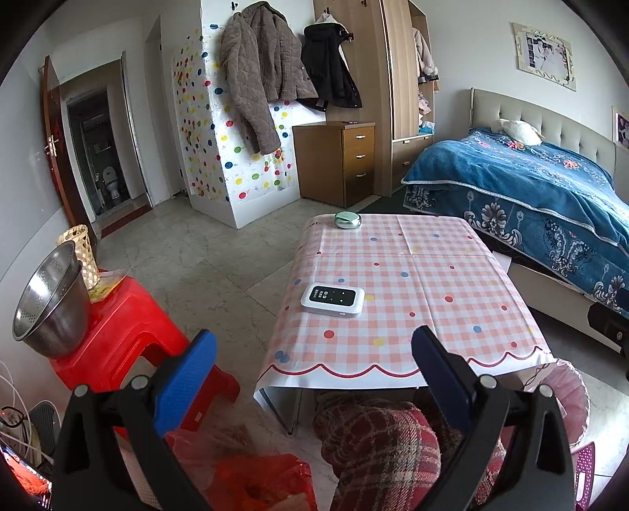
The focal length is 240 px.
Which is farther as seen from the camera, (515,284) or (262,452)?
(515,284)

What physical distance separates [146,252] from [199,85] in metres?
1.23

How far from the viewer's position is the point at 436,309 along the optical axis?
1.160ft

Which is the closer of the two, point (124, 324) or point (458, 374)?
point (458, 374)

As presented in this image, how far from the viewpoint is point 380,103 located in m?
1.40

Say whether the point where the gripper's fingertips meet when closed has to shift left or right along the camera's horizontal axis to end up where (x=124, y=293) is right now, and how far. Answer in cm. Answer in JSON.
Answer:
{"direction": "left", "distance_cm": 36.4}

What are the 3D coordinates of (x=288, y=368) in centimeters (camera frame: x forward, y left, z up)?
(30.0, 3.3, -13.7)

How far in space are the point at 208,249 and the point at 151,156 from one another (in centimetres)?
188.1

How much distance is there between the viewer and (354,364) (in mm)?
295

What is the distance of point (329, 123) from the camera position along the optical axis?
61.15 inches

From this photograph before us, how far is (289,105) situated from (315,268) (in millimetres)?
1544

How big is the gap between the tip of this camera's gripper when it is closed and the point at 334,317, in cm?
24.2

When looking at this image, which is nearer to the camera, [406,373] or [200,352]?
[200,352]

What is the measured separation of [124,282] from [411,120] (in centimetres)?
217.8

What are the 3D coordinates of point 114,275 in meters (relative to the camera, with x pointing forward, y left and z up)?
(0.389, 0.427, -0.021)

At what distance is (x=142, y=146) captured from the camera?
80.33 inches

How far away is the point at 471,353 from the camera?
0.906 feet

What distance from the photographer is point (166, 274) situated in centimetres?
126.0

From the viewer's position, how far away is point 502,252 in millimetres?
647

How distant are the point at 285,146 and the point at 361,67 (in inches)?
33.66

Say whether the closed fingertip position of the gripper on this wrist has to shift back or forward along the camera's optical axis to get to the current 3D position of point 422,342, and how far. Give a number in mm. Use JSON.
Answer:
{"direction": "back", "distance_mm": 34}

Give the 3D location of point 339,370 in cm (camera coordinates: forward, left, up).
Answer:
(29.0, -3.2, -13.5)

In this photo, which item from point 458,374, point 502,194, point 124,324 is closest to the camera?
point 458,374

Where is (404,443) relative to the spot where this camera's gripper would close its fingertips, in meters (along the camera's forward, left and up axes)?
(0.071, -0.101, -0.163)

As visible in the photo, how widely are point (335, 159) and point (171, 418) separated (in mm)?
1633

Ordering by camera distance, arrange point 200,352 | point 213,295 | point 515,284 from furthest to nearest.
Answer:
point 213,295, point 515,284, point 200,352

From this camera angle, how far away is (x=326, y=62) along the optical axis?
4.197ft
